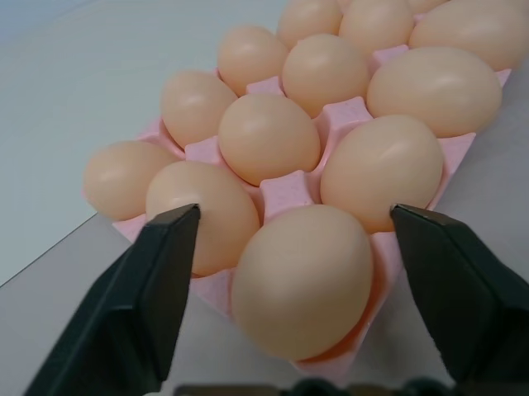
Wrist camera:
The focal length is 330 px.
range to the egg near (302, 286): 8.3 cm
the egg near (302, 286)_width: 4.4 cm
